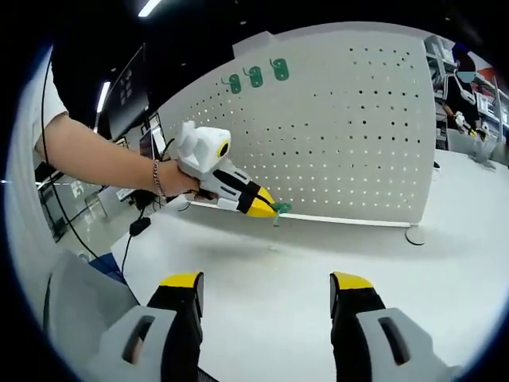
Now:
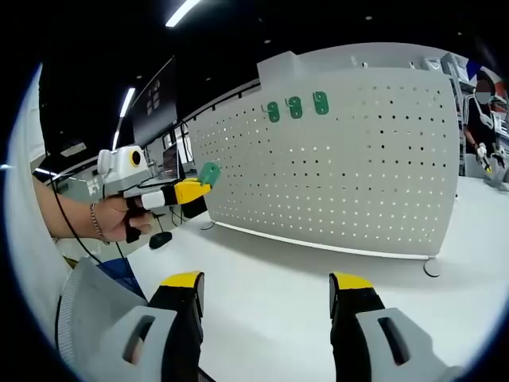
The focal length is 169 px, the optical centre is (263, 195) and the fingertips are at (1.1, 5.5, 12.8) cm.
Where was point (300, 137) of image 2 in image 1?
[262, 106]
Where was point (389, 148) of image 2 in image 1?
[358, 110]
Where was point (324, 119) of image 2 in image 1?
[286, 86]
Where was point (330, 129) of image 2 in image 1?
[292, 95]
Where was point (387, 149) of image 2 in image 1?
[356, 111]
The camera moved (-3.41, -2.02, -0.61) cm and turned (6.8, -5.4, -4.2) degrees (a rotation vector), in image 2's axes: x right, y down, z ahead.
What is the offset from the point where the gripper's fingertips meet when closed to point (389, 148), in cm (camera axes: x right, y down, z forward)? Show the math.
Match in image 1: (358, 110)
Lens distortion: too large to triangulate
Depth ≈ 21.9 cm
Right of the camera ≈ 21.3 cm
Down from the camera ≈ -8.0 cm
Offset = (right, down, depth) - fingertips = (21.3, -8.0, 21.9) - (1.1, 5.5, 12.8) = (20.2, -13.5, 9.1) cm
Would closing now pinch that exact spot? no
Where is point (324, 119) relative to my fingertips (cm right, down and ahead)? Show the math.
Match in image 1: (286, 86)
Lens distortion: too large to triangulate
Depth ≈ 26.9 cm
Right of the camera ≈ 11.1 cm
Down from the camera ≈ -13.7 cm
Offset = (right, down, depth) - fingertips = (11.1, -13.7, 26.9) - (1.1, 5.5, 12.8) = (10.0, -19.2, 14.1) cm
Would closing now pinch that exact spot? no
